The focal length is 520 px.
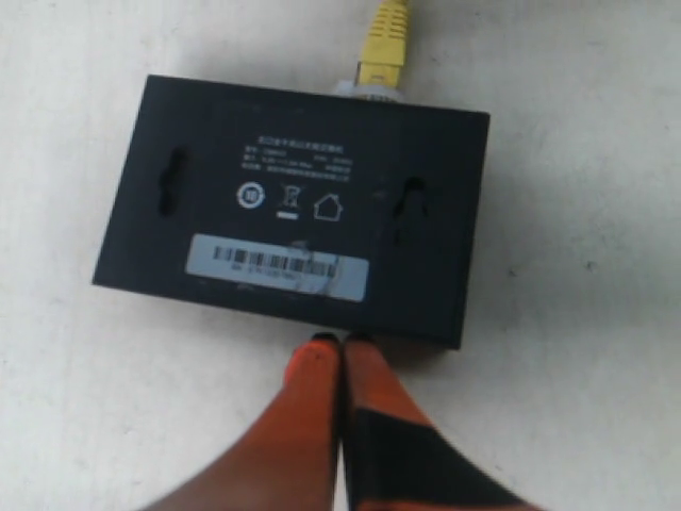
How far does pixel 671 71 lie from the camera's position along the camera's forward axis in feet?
0.45

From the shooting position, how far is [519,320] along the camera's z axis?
12.7 cm

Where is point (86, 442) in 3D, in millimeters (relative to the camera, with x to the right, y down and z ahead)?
(-63, 52, 131)

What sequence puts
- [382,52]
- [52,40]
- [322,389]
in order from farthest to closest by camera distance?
[52,40] → [382,52] → [322,389]

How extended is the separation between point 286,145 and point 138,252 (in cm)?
4.0

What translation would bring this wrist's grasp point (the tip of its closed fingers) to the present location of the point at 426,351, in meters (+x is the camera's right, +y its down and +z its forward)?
(0.020, -0.003, 0.008)

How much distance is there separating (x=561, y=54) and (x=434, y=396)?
95 mm

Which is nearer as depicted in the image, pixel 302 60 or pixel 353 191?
pixel 353 191

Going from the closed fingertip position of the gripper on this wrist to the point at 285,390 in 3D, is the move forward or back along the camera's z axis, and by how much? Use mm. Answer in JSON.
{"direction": "back", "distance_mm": 30}

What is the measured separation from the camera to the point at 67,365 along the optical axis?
13.6cm

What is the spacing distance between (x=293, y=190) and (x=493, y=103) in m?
0.06

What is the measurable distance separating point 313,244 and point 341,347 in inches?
0.88

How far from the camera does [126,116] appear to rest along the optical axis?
0.493ft

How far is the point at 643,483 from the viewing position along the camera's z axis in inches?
4.57

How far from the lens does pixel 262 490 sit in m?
0.06

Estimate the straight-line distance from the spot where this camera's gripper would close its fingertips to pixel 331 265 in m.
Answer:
0.03

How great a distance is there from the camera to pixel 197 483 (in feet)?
0.21

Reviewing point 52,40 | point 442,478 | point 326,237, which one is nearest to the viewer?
point 442,478

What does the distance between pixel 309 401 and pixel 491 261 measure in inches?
2.58

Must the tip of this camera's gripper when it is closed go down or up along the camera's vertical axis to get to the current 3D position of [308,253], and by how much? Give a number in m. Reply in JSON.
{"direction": "up", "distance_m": 0.027}

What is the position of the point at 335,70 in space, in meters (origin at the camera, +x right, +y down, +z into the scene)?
(-0.001, -0.045, 0.147)

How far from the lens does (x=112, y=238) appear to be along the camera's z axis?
0.12 meters

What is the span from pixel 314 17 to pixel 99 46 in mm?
64

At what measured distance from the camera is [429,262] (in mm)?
109

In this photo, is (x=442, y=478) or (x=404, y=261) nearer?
(x=442, y=478)

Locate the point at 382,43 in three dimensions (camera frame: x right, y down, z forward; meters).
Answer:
(0.011, -0.048, 0.134)

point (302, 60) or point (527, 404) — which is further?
point (302, 60)
